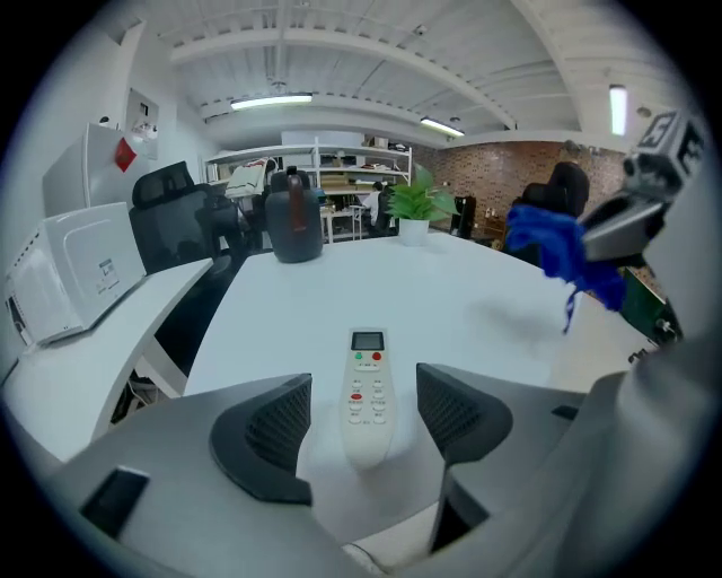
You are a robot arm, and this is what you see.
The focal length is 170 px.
**If I'm looking through this camera, how far away is the white remote control @ <366, 385>?
a: 12.4 cm b: 8.4 cm c: 18.1 cm d: 5.8 cm**
a

**Checking: how far is the spot at pixel <501, 228> from my camera right now?
a: 307.8 cm b: 184.1 cm c: 65.9 cm d: 110.1 cm**
a

**Find the distance between the spot at pixel <379, 285> and the camera.
a: 14.8 cm b: 31.3 cm**
b

**The spot at pixel <366, 131> or the spot at pixel <279, 323>, farther from camera?
a: the spot at pixel <279, 323> b: the spot at pixel <366, 131>**
b

**need distance the white remote control @ <366, 385> to the spot at pixel <279, 323>
a: 15.7 cm b: 49.9 cm c: 28.0 cm**
a

**Please tell me the depth of the spot at pixel <317, 134> as seen from the camera.
a: 605.3 cm b: 323.1 cm c: 2125.1 cm d: 1134.2 cm**
b

**Let me know the depth of the spot at pixel <265, 334>.
a: 2.4 cm b: 4.9 cm c: 20.1 cm d: 9.9 cm**
c

**Estimate, in the real 3D scene, the distance from the spot at pixel <366, 131> to the spot at pixel <501, 228>.
a: 369.0 cm b: 791.6 cm**
a

